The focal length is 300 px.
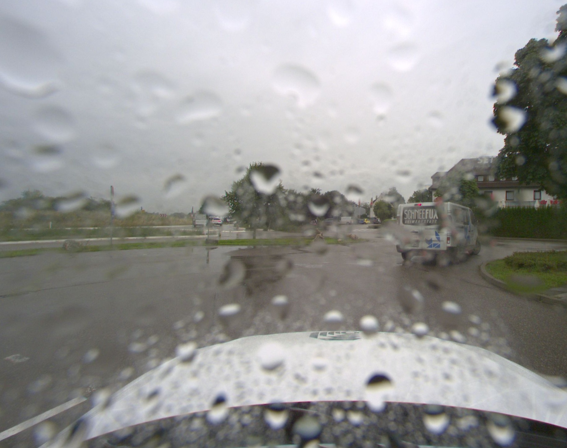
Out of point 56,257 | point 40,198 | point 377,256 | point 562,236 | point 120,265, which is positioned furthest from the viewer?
point 40,198

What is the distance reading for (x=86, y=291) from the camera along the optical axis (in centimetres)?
693

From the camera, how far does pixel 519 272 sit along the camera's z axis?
6.79 m

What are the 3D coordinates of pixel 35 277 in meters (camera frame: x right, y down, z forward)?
(-6.10, 1.32, 8.82)

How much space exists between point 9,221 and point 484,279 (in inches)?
2067

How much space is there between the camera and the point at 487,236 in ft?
90.7

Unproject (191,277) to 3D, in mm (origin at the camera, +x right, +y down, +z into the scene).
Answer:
(-2198, 1304, 8100)

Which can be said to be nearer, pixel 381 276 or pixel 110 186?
pixel 381 276

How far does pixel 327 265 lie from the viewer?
9.37 m

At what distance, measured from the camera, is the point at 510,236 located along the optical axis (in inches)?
1034

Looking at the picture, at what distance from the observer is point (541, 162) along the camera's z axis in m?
8.32

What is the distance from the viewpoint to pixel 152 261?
430 inches

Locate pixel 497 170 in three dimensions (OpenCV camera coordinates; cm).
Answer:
(697, -172, 887)

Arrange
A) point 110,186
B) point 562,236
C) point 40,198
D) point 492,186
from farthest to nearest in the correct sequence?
point 40,198
point 492,186
point 562,236
point 110,186

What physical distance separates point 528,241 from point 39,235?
42.7 meters

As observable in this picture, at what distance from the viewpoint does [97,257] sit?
12.5 m

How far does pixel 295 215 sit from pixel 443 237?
44087 millimetres

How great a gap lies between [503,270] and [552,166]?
3160 mm

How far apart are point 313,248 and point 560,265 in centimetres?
979

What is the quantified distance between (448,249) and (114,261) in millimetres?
10775

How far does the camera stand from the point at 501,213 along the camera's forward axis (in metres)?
26.8

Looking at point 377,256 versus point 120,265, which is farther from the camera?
point 377,256
